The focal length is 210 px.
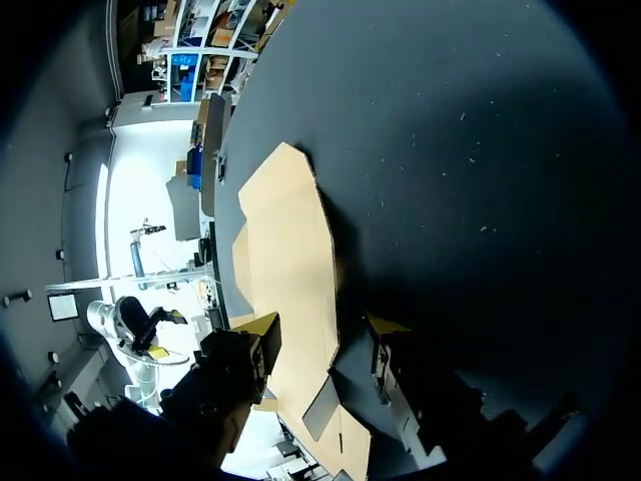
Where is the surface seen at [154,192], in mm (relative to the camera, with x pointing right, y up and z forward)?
(-2608, 741, 2440)

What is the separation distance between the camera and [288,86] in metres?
0.165

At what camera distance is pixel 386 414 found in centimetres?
9.4

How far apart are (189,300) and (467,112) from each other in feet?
11.513

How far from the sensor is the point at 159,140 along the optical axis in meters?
2.382

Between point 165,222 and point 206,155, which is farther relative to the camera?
point 165,222

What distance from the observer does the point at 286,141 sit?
6.83 inches

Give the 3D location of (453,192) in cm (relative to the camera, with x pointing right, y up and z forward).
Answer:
(4.7, 1.7, 6.5)

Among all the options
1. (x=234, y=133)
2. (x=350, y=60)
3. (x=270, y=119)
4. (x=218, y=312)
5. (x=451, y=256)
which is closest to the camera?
(x=451, y=256)

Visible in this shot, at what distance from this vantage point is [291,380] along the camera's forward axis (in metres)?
0.216

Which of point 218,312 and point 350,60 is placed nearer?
point 350,60

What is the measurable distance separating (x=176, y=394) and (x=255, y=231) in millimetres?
228

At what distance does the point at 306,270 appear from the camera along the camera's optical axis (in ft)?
0.511

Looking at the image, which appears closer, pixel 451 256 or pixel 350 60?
pixel 451 256

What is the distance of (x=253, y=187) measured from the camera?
0.752 ft

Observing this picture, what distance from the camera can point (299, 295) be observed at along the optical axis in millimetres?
169

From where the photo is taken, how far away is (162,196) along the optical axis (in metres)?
2.521

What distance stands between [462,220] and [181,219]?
3.284 metres

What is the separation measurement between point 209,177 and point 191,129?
199.3cm

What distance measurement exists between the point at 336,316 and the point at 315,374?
0.080 meters

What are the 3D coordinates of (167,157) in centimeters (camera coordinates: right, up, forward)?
(-248.6, 132.7, 250.9)

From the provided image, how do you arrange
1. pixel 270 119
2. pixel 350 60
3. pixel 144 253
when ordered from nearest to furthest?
pixel 350 60
pixel 270 119
pixel 144 253

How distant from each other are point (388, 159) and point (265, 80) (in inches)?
9.95
